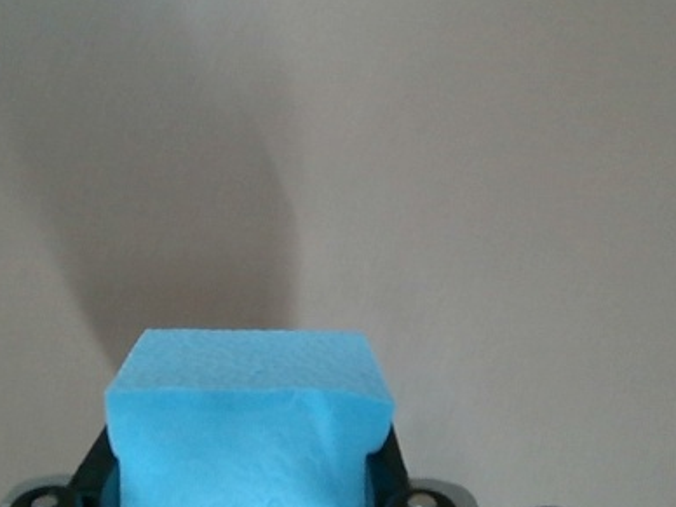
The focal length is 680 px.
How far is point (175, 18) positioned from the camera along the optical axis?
219 millimetres

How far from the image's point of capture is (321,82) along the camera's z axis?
0.23m

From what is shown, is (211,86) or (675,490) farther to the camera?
(675,490)

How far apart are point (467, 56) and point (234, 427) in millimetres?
158

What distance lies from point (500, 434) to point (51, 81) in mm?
207

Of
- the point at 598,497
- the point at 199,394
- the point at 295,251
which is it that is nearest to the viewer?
the point at 199,394

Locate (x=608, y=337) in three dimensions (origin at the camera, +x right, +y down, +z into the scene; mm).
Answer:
(102, 31, 264)

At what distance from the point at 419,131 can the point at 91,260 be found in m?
0.12

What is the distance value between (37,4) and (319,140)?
0.341ft

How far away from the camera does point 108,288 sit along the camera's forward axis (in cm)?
23.2

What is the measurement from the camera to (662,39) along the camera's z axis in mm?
245

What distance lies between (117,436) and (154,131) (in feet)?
0.40

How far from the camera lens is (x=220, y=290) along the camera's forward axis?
9.37 inches

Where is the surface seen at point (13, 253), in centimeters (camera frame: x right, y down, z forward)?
(-11.2, 0.0, 22.5)

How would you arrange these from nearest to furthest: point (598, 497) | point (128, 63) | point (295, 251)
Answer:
1. point (128, 63)
2. point (295, 251)
3. point (598, 497)

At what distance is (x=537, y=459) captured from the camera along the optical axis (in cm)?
26.9

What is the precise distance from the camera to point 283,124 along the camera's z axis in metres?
0.23

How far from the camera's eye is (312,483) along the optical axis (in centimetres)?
14.0

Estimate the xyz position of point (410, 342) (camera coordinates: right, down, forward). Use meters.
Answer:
(0.026, 0.032, 0.252)

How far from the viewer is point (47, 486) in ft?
0.39

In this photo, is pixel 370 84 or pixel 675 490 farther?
pixel 675 490

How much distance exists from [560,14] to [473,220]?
78 millimetres

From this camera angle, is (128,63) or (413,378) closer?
(128,63)
